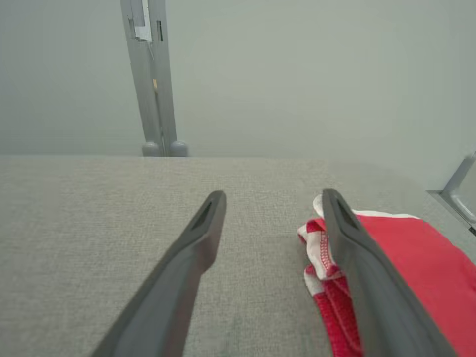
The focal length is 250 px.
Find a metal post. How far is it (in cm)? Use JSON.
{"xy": [150, 79], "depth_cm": 52.2}
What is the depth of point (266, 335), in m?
0.171
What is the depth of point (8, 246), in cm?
18.9
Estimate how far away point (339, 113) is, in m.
0.650
